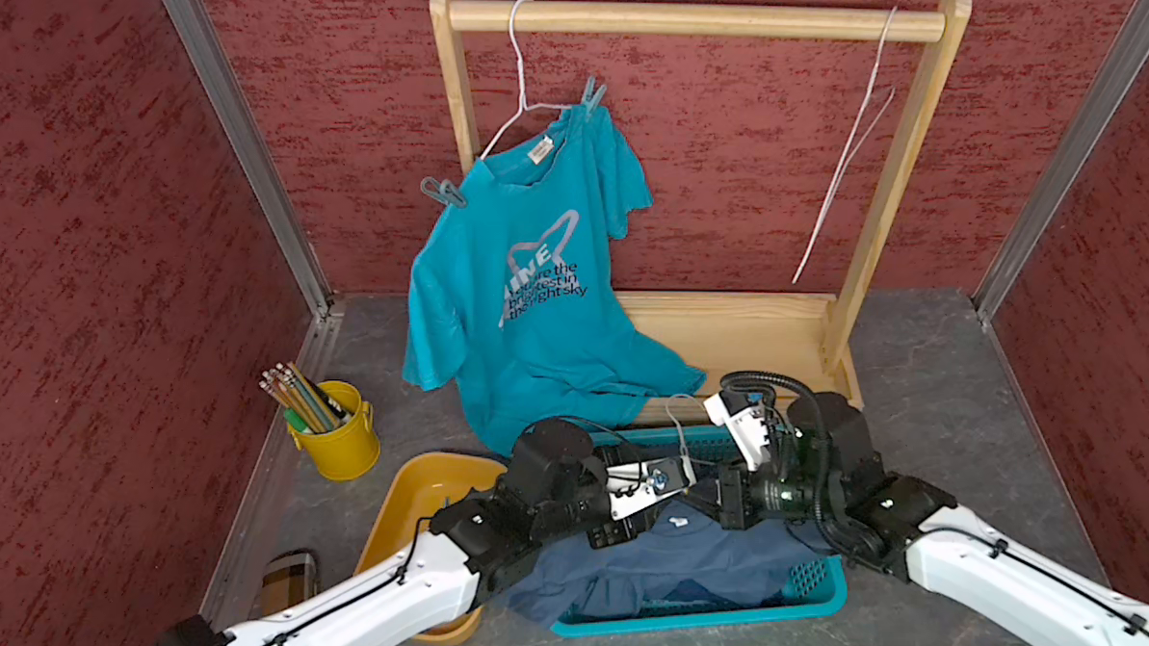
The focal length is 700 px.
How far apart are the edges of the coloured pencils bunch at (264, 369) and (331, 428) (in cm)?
11.6
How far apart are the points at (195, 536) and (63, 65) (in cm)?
56.9
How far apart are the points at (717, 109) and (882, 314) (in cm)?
48.9
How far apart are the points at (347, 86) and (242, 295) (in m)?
0.34
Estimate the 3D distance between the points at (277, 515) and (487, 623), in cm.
35.8
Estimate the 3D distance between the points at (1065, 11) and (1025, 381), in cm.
56.6
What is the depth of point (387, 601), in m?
0.51
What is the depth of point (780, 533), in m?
0.81
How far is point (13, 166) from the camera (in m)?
0.64
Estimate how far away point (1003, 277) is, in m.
1.21
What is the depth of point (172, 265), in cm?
87.0
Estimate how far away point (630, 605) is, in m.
0.83
